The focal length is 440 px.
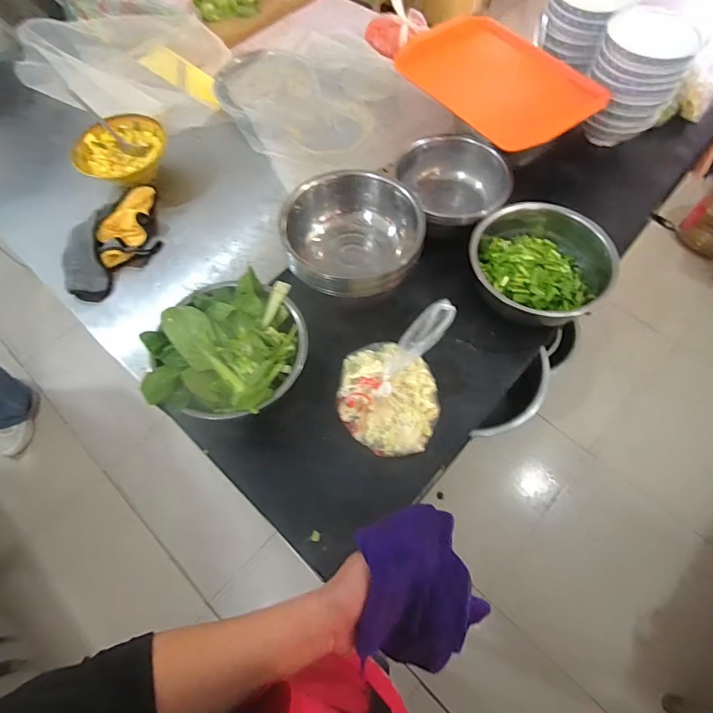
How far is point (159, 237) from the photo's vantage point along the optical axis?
3.103 ft

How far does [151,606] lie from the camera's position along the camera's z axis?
48.65 inches

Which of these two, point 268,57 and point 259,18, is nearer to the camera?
point 268,57

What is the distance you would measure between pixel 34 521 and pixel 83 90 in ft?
4.155

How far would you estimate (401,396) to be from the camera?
733 millimetres

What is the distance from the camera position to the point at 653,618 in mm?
1223

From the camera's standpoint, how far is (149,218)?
3.135ft

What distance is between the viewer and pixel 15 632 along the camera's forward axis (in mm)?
1197

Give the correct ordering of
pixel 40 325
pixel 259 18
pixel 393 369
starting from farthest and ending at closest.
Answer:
pixel 40 325 > pixel 259 18 > pixel 393 369

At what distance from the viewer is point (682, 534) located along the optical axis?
128.1 cm

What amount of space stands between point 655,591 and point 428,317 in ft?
3.894

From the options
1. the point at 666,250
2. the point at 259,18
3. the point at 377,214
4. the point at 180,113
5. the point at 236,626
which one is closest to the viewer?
the point at 236,626

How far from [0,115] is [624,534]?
2153mm

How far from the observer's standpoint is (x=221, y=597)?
1275mm

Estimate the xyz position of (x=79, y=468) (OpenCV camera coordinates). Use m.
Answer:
(-0.932, 0.377, 1.478)

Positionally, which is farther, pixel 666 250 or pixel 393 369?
pixel 666 250

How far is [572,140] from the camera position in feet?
3.331

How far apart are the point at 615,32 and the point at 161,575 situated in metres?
1.696

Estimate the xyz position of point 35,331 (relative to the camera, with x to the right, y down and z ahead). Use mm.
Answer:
(-1176, -90, 1607)

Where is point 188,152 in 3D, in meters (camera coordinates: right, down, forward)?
(-0.382, -0.463, 0.997)

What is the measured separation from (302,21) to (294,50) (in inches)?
9.21

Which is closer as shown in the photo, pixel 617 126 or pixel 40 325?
pixel 617 126

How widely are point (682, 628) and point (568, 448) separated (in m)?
0.540
